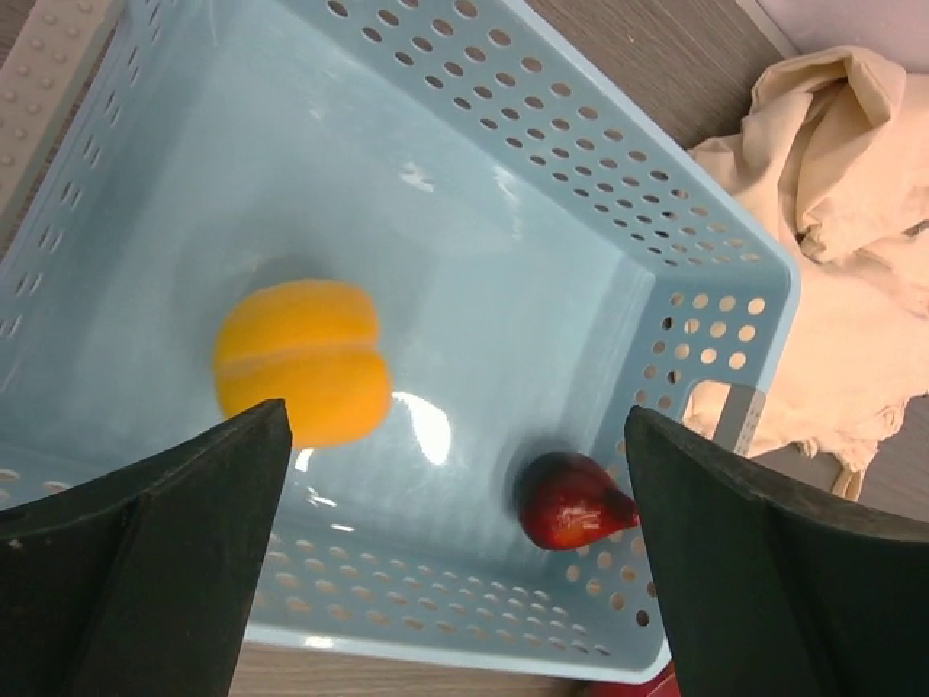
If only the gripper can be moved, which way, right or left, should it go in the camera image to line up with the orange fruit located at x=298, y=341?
Left
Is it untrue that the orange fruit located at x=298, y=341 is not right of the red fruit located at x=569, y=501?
No
